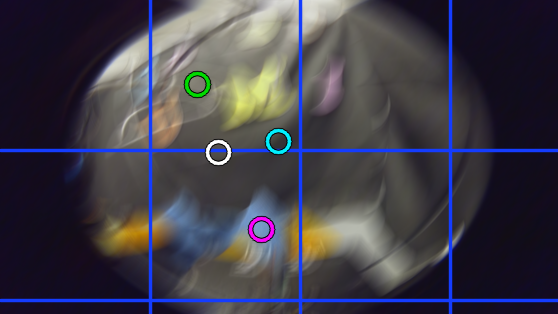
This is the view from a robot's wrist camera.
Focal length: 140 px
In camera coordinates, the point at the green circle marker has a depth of 0.54 meters.
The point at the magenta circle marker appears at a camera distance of 0.09 meters.
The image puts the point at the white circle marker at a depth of 0.69 meters.
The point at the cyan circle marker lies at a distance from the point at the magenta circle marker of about 0.66 meters.
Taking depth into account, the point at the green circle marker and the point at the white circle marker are 0.45 meters apart.
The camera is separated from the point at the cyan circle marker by 0.73 meters.
